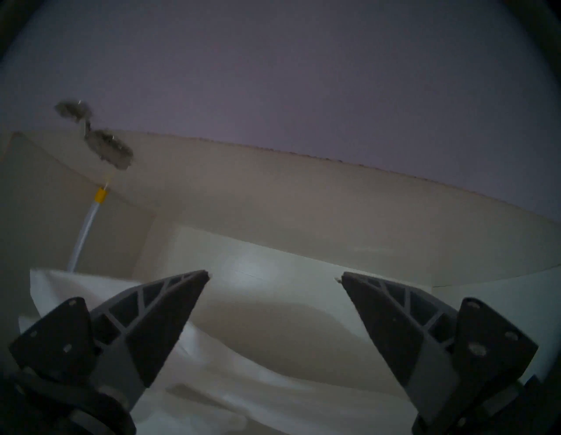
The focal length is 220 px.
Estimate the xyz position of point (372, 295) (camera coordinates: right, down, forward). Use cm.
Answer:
(4.1, 3.4, 8.7)

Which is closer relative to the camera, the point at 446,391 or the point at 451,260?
the point at 446,391

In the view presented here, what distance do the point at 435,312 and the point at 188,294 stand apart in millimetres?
100

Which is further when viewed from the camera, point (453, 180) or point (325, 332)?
point (325, 332)

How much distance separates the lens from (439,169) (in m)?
0.149

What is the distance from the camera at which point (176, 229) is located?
2.447 feet

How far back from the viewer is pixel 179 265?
2.304ft

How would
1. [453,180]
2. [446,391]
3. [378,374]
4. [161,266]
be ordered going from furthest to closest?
[161,266]
[378,374]
[453,180]
[446,391]

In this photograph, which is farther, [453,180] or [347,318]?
[347,318]

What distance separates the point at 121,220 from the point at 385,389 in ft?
3.059

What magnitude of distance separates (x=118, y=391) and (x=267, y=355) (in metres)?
0.645

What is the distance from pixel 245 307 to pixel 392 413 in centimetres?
54.7

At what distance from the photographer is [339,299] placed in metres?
0.619

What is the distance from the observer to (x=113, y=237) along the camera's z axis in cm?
59.7

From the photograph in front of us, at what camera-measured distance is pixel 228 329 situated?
24.45 inches

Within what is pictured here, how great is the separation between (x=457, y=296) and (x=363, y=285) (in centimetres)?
62.7

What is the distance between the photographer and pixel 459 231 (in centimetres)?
22.9

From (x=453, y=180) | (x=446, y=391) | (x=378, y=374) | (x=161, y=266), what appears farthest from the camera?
(x=161, y=266)

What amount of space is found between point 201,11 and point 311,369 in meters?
0.734

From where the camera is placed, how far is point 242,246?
70.0cm

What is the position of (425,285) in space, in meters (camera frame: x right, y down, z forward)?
(0.452, 0.210, 0.593)

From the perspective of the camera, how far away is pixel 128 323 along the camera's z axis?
2.81 inches

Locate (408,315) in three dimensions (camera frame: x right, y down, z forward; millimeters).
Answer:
(45, 34, 68)
